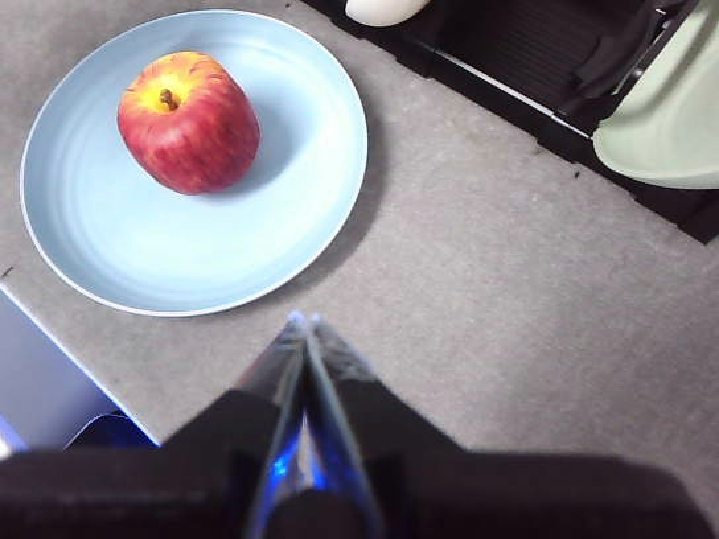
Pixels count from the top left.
If the plate at (184, 251) and the apple were moved into a crowded drawer, which would need the smaller clear patch, the apple or the plate at (184, 251)?
the apple
With a close-up lens at one fixed working distance, which of the plate at (184, 251) or the apple would take more scanning to image completely?
the plate
Swinging the camera left or right: which one points it more away from the apple?
right
